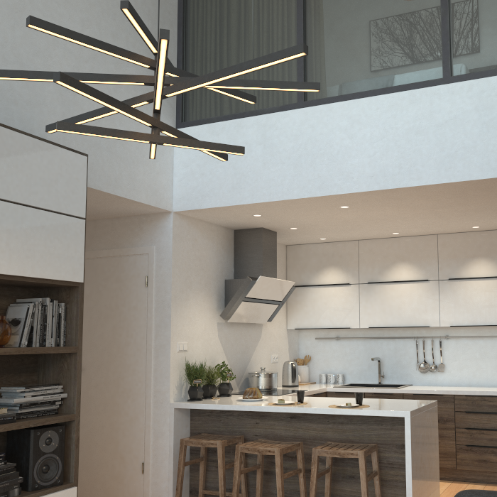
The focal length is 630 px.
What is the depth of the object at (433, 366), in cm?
664.1
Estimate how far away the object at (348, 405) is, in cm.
458.1
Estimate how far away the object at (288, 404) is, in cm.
484.8
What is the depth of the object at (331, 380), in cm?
701.0
